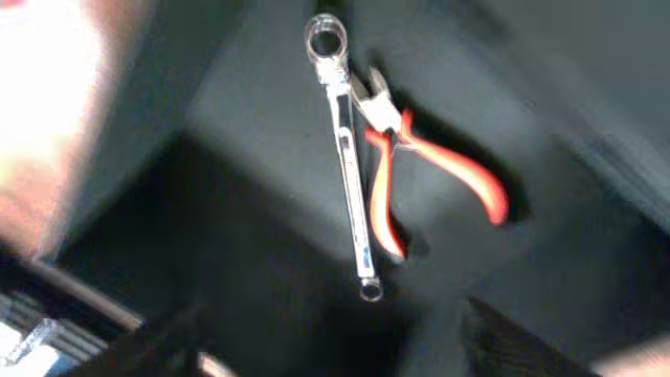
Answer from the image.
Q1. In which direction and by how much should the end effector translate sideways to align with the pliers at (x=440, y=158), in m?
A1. Right 0.053 metres

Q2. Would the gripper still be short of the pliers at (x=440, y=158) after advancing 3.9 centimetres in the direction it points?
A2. Yes

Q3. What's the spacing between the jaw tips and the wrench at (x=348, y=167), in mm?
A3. 101 millimetres

